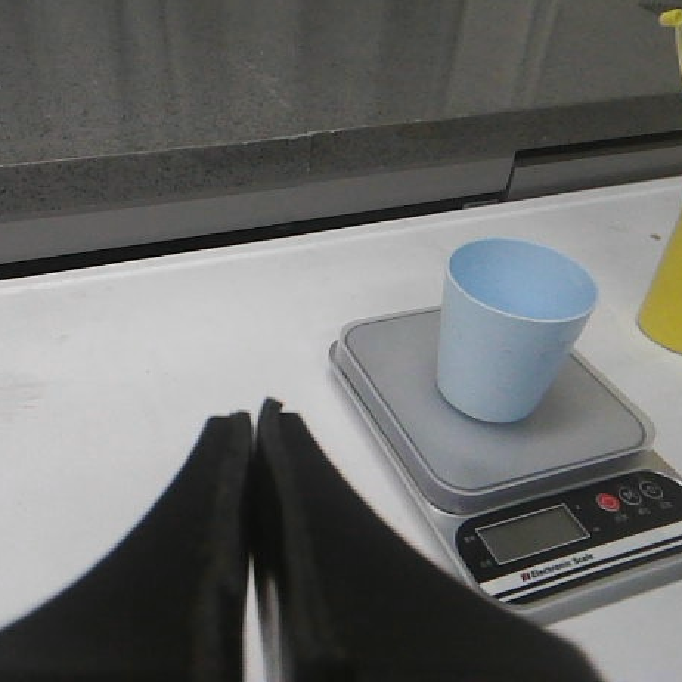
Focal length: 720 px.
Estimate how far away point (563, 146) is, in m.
0.709
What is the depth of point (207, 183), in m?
0.570
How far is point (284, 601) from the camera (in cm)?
7.8
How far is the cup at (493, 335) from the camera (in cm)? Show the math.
Real size ≈ 10.2 cm
Endpoints: (455, 407), (541, 245)
Size in pixels = √((541 − 455)² + (407 − 245)²) = 183 px
Depth = focal length × real size ÷ size in pixels = 720 × 10.2 ÷ 183 = 40.1 cm
